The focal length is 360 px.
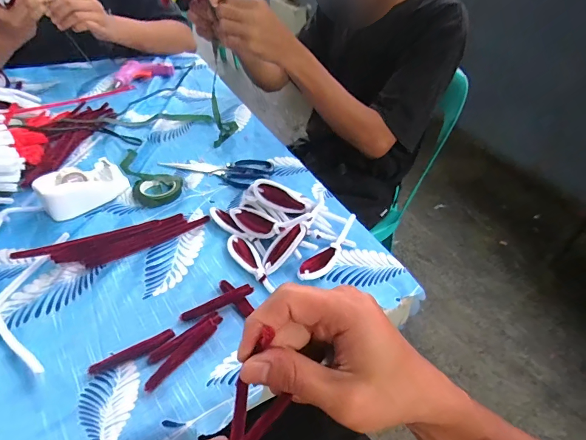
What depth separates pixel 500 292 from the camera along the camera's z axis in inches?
51.32

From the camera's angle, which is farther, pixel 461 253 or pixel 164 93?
pixel 461 253

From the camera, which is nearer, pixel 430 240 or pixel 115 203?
pixel 115 203

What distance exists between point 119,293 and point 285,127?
1.929 m

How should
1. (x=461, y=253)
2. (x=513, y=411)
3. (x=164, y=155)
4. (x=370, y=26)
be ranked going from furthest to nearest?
(x=461, y=253)
(x=513, y=411)
(x=370, y=26)
(x=164, y=155)

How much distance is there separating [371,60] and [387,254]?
0.523m

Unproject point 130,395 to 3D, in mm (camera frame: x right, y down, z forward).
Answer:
(-139, 152, 324)

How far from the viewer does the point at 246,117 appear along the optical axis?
2.444ft

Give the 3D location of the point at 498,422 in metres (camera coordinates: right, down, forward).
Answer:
(0.172, 0.169, 0.287)

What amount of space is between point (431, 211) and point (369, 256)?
50.09 inches

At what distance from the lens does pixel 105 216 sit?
49.6 centimetres

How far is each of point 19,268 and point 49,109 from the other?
15.51 inches

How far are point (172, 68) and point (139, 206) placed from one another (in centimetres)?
49.9

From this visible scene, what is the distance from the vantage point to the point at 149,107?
750 mm

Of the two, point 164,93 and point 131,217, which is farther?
point 164,93

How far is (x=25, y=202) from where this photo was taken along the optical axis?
514mm

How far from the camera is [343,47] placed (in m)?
0.836

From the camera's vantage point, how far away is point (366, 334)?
20.0 centimetres

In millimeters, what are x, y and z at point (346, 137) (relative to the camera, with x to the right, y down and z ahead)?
(103, -156, 676)

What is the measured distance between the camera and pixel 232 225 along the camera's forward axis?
0.475 meters

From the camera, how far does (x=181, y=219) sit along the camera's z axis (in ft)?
1.627

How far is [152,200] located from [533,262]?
154.4 centimetres

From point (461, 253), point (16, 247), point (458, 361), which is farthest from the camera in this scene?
point (461, 253)
